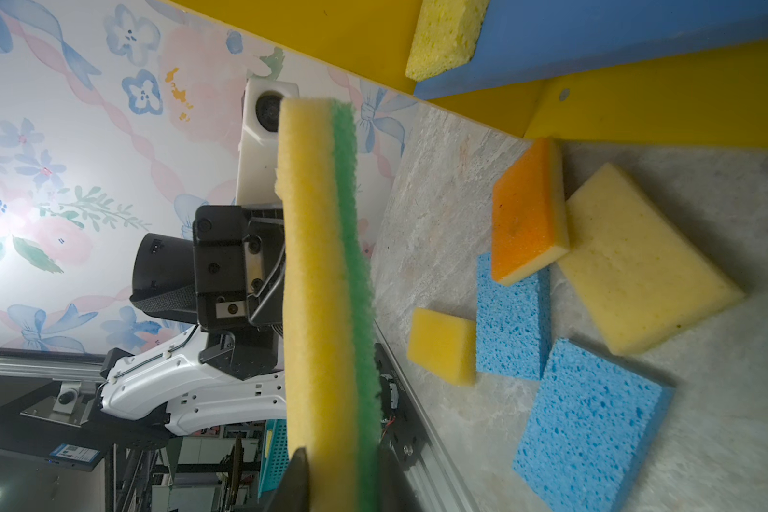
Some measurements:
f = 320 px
- the blue sponge at (601, 408) maximum length: 11.7 centimetres.
- distant one of the blue sponge at (601, 408), the yellow sponge at (440, 349): The yellow sponge.
- viewer distance to the small pale sponge at (649, 287): 20.8 centimetres.
- point-to-point distance the blue sponge at (601, 408)–the yellow sponge at (440, 349): 17.3 centimetres.
